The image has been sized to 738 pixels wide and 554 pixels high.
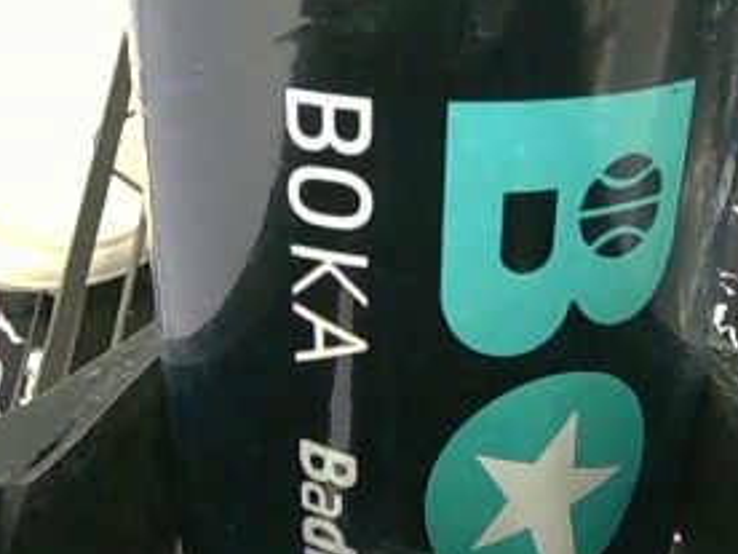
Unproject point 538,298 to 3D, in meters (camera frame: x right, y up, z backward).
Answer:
(0.015, -0.002, -0.090)

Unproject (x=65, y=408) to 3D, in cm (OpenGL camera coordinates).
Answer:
(-3.1, -1.3, -10.9)

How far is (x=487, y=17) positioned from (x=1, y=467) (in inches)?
2.22

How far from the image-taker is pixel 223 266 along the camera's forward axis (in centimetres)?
9.7

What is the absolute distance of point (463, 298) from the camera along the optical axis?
3.54 inches

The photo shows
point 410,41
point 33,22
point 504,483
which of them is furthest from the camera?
point 33,22

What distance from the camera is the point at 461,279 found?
8.9 centimetres

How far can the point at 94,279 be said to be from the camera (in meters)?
0.465

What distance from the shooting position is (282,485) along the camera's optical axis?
0.344 feet

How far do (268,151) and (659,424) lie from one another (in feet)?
0.164

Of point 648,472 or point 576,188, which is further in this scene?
point 648,472

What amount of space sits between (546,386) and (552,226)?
0.054ft

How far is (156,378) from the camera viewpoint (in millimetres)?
123

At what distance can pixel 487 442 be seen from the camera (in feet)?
0.320

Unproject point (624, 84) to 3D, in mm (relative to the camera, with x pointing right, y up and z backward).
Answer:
(21, 16, -82)

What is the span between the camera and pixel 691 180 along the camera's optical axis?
0.092 metres

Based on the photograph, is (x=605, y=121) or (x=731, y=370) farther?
(x=731, y=370)

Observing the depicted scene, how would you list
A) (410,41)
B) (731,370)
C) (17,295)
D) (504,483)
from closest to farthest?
(410,41) < (504,483) < (731,370) < (17,295)

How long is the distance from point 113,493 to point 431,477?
0.033m

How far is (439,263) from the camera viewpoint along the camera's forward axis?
88 millimetres

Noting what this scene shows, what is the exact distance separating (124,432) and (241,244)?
1.18 inches

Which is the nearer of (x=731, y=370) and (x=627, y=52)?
(x=627, y=52)
